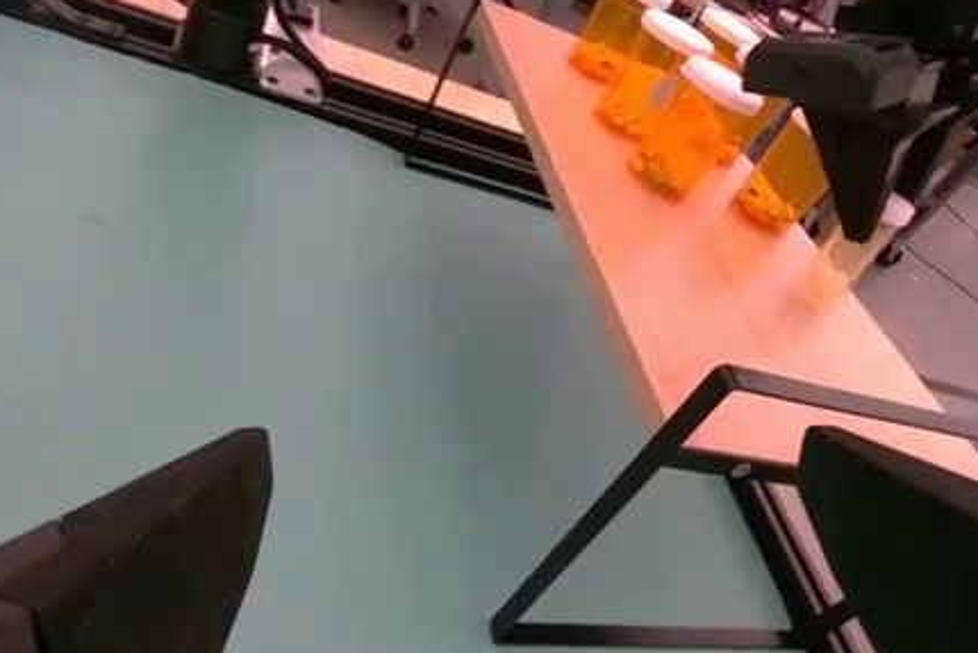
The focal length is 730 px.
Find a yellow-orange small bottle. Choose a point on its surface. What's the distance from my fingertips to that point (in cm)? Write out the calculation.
Where the fingertips would meet: pixel (534, 453), depth ≈ 10.9 cm
Yellow-orange small bottle: pixel (669, 42), depth ≈ 41.0 cm
Ahead = object depth - fingertip depth = 41.0 - 10.9 = 30.1 cm
Right of the fingertips ≈ 10.6 cm
Down from the fingertips ≈ -17.9 cm
Distance = sqrt(ahead^2 + right^2 + down^2) = sqrt(30.1^2 + 10.6^2 + (-17.9)^2) = 36.6 cm
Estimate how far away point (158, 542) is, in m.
0.075
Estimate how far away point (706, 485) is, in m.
0.475
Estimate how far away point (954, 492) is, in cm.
8.0
